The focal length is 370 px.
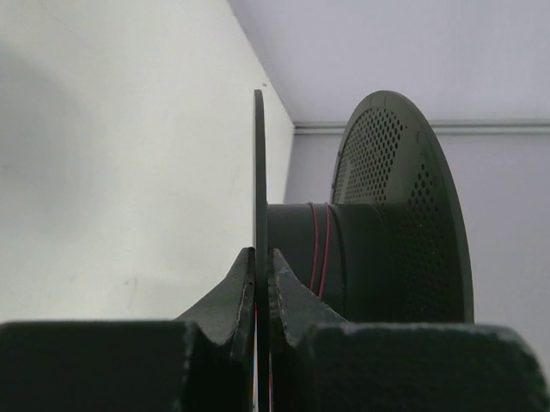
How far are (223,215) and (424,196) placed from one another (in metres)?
0.512

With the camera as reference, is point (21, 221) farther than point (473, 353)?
Yes

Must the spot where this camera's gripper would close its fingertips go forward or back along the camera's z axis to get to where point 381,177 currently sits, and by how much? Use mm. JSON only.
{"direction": "forward", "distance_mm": 34}

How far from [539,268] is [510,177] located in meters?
0.203

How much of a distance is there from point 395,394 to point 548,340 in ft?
2.962

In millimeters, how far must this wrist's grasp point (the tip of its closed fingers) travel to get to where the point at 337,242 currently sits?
44

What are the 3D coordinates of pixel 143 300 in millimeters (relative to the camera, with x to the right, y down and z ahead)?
(-160, 116, 449)

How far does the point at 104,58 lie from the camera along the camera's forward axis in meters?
0.376

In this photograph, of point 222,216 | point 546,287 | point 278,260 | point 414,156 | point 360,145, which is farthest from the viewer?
point 546,287

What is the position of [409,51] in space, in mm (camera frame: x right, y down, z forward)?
(251, -289, 698)

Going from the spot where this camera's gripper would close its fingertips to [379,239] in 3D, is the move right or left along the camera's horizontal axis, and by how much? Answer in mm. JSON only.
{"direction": "right", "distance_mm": 53}

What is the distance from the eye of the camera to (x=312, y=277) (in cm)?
17.0

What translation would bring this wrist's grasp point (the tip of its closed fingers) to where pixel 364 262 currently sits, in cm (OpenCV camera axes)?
(4.5, 0.6, 2.3)

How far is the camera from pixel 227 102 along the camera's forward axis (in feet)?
2.073

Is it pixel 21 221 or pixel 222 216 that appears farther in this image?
pixel 222 216

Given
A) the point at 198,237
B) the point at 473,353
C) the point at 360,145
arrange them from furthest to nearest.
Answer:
the point at 198,237
the point at 360,145
the point at 473,353

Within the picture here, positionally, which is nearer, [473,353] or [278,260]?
[473,353]

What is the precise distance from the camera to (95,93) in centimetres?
36.7

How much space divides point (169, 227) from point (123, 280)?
10.1 cm

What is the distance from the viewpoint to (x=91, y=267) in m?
0.371

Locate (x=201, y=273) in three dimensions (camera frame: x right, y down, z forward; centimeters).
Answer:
(-11.3, 10.4, 57.3)

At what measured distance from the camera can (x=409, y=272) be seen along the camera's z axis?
0.496 ft

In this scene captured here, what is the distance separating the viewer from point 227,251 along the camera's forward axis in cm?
65.5

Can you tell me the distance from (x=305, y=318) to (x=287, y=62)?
759mm

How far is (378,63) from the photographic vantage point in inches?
29.09

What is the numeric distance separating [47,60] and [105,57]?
0.226ft

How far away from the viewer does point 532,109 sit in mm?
812
